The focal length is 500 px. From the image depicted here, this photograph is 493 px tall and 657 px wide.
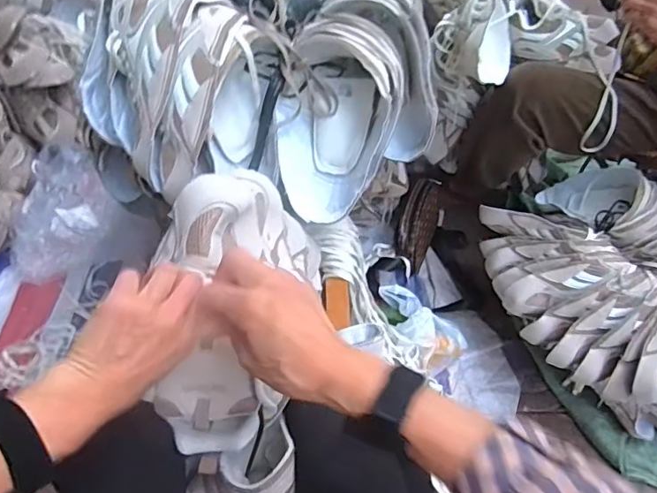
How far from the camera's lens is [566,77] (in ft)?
3.00

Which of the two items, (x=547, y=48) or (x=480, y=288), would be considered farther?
(x=480, y=288)

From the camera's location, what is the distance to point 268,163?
73.6 centimetres

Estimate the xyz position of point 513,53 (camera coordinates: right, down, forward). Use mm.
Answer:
(359, -370, 952)

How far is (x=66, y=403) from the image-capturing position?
0.34 m

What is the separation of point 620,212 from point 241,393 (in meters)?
0.80

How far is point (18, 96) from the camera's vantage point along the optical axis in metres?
1.19

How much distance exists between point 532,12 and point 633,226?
445 millimetres

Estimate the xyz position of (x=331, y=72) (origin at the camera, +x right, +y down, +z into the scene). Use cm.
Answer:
(0.9, -26.1, 77.7)

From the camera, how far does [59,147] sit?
3.855ft

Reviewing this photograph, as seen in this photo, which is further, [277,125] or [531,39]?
[531,39]

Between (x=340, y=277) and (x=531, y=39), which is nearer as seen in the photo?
(x=340, y=277)

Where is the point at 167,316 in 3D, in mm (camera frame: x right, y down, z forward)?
(-117, 53, 384)

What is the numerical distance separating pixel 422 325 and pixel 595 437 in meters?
0.39

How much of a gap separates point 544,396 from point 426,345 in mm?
263

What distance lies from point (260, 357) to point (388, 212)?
0.81 meters

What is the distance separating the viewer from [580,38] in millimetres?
934

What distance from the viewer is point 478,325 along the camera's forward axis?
1069 millimetres

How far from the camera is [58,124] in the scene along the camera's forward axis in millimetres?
1235

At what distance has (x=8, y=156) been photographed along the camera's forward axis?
1207 mm

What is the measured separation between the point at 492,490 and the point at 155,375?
0.808ft

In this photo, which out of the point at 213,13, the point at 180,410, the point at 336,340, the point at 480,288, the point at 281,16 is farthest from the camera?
the point at 480,288

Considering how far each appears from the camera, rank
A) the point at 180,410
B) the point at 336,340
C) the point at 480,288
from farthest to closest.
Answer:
1. the point at 480,288
2. the point at 180,410
3. the point at 336,340
